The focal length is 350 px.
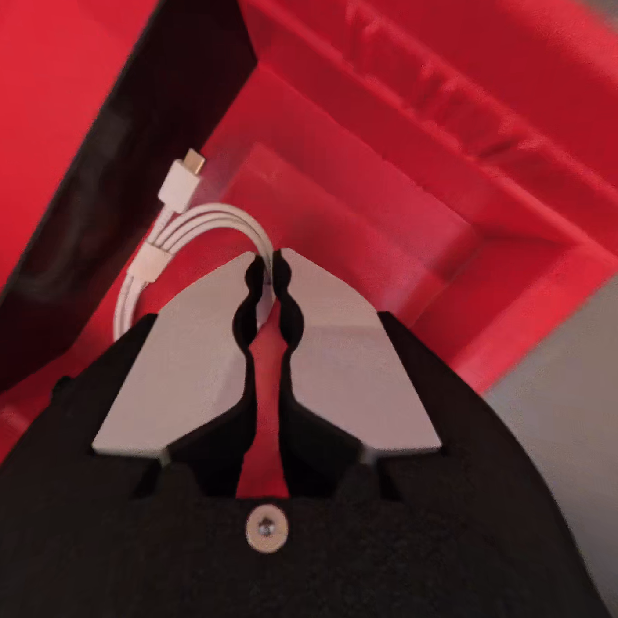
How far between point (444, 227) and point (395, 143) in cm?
4.8

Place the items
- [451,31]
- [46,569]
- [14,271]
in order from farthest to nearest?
[14,271], [451,31], [46,569]

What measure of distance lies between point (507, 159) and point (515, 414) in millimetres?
132

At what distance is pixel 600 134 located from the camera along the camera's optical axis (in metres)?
0.074

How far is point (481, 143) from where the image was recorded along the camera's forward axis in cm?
10.1

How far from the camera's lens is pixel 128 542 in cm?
4.8

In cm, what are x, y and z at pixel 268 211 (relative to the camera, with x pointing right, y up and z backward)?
(-2.1, 4.9, -16.7)

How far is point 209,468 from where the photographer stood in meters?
0.071

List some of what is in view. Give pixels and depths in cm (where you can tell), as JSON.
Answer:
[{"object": "coiled white USB-C cable", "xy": [216, 221]}, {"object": "black divider", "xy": [143, 153], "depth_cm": 12.1}, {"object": "red bin", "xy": [376, 52], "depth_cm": 9.2}]

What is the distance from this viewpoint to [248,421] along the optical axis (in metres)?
0.074

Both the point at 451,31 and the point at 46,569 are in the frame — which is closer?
the point at 46,569

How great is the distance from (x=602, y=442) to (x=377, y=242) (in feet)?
0.457

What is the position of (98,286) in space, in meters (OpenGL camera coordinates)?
(-0.107, 0.012, -0.167)

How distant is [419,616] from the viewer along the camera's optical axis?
0.046m

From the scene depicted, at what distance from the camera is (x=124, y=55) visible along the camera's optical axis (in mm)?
153

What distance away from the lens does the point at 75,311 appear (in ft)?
0.540

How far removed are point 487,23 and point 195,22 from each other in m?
0.082
